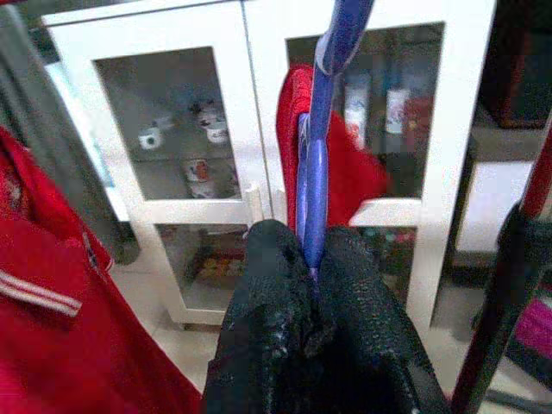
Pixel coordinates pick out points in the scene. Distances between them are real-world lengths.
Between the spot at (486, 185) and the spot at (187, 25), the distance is 61 centimetres.
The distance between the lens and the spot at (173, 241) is 100 centimetres.
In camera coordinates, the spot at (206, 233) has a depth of 116 centimetres.
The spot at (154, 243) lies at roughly 93 centimetres from the camera.
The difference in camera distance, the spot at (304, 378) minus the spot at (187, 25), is -51 centimetres.
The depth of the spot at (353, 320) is 6 centimetres.
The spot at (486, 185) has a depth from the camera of 66 centimetres.
